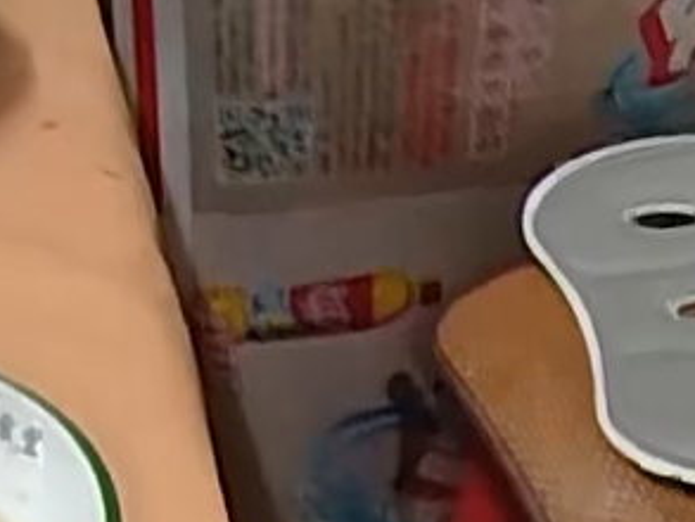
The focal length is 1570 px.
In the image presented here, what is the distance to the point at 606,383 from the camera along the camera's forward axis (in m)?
0.947

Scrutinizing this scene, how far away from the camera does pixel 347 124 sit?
1117 millimetres

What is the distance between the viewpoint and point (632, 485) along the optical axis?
2.971 ft

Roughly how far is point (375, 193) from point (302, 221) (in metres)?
0.058

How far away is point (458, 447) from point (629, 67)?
37.4 cm

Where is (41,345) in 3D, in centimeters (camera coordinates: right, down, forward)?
(-13.8, 3.7, 73.2)

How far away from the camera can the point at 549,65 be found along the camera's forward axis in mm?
1128

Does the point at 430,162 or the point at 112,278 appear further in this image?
the point at 430,162

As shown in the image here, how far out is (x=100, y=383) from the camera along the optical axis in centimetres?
71.8

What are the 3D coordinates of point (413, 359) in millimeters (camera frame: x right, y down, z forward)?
(54, 79, 1269)

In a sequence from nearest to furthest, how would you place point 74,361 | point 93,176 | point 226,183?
point 74,361 < point 93,176 < point 226,183

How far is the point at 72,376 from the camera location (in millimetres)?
722

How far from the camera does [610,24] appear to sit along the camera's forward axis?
1.124 m

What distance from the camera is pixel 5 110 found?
2.831 feet

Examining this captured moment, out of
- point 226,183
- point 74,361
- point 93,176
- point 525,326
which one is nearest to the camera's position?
point 74,361

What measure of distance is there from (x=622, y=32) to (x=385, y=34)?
0.598ft

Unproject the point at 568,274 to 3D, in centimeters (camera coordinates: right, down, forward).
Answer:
(14.6, 0.9, 103.0)

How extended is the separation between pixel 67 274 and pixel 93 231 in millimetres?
36

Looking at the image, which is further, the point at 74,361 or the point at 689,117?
the point at 689,117

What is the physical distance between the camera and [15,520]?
1.931 ft

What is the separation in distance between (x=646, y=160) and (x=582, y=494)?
1.042 feet

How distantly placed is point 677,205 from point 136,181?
0.432m
